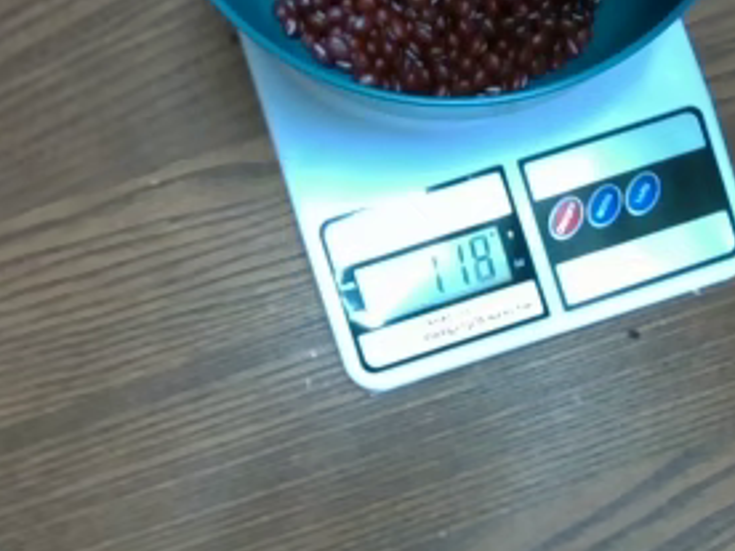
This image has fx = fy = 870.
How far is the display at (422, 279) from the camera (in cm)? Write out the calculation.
Real size: about 5.2 cm
Opposite edges: (362, 299), (504, 253)
Size in the image = sqrt((504 - 362)^2 + (299 - 253)^2) = 149 px
Depth = focal length * real size / size in the image = 870 * 5.2 / 149 = 30.4 cm
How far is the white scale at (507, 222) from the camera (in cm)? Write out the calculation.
Real size: about 15.1 cm
Opposite edges: (299, 220), (706, 94)
Size in the image = sqrt((706 - 299)^2 + (220 - 94)^2) = 426 px
Depth = focal length * real size / size in the image = 870 * 15.1 / 426 = 30.8 cm
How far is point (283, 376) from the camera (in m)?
0.316
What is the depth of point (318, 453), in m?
0.314
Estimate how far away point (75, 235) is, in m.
0.320
